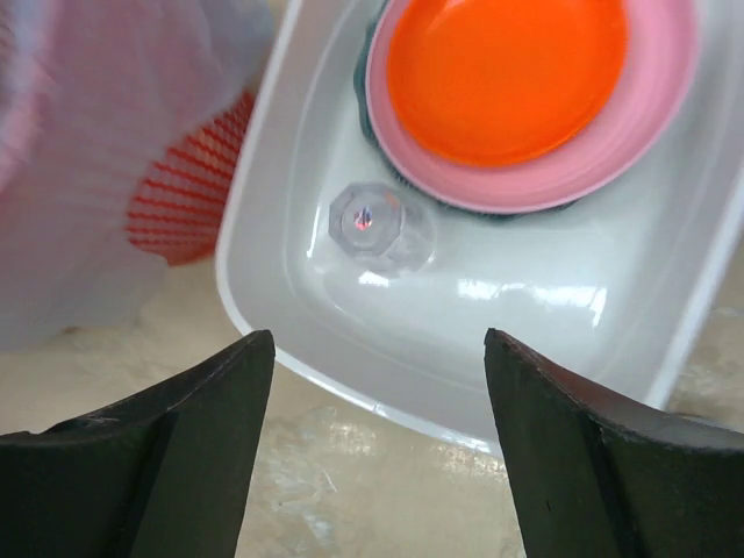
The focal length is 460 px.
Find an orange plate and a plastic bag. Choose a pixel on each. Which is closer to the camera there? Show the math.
Orange plate: at (496, 80), depth ≈ 29.8 cm
Plastic bag: at (107, 80), depth ≈ 18.3 cm
Comparison: 18.3 < 29.8
Closer: plastic bag
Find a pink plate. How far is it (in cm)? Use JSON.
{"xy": [657, 76], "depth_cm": 26.5}
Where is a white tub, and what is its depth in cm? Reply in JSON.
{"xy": [606, 284], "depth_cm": 30.4}
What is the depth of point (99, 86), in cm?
18.0
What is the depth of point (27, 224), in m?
0.188
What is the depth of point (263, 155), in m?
0.304
